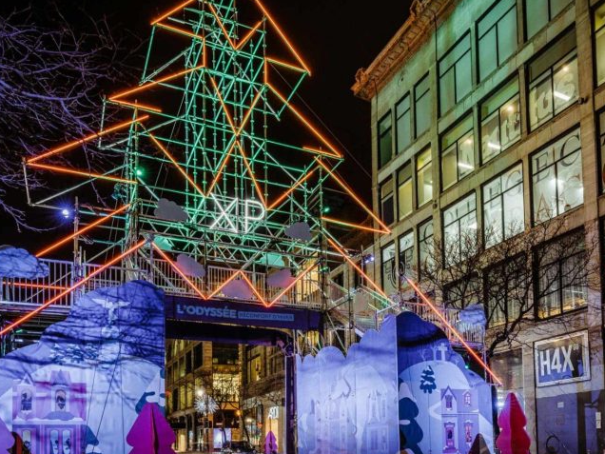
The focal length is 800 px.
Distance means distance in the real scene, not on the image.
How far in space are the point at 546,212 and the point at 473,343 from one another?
8.11 m

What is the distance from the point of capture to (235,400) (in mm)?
78697

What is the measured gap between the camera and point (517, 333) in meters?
33.2

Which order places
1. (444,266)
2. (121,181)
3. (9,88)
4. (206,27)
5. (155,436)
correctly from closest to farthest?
(9,88) → (155,436) → (121,181) → (206,27) → (444,266)

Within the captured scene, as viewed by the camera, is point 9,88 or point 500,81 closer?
point 9,88

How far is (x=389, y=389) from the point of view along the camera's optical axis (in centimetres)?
2154

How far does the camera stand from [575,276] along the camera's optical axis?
103 ft

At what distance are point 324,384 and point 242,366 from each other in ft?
177

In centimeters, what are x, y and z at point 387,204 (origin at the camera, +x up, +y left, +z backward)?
(149, -556, -5206)

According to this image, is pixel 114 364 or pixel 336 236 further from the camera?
pixel 336 236

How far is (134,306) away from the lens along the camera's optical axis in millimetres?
18199

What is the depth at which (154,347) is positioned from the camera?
18211 mm

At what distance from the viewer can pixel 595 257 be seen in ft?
102

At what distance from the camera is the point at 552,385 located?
34.1 m

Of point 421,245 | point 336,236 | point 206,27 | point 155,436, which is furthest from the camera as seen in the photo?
point 336,236

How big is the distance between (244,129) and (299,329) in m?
8.78

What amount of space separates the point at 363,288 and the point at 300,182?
18.8ft

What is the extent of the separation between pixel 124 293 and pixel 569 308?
70.7ft

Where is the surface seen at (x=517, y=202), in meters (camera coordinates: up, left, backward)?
(1.17, -10.14, -37.10)

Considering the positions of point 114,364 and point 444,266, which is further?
point 444,266

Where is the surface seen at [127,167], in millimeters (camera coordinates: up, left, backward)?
(2004, 5810, -27367)

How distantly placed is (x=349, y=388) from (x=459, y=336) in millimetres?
5390

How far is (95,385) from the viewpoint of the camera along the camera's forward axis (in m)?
17.6
